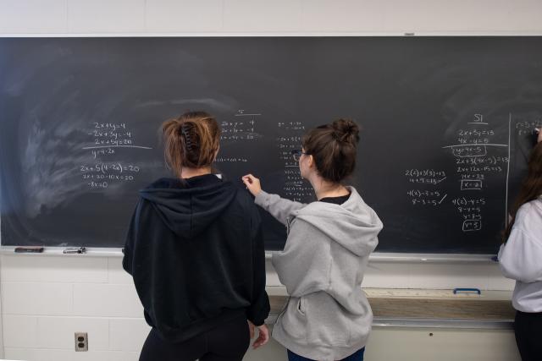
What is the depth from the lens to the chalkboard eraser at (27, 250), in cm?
202.3
